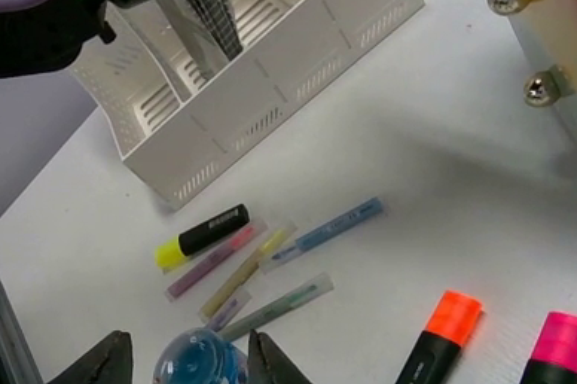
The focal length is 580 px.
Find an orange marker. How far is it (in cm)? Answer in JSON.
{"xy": [449, 328], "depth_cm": 37.1}
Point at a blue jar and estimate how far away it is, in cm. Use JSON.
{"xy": [200, 381], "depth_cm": 40.0}
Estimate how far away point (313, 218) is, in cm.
51.1
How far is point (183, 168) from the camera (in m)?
0.61
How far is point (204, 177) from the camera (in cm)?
62.2
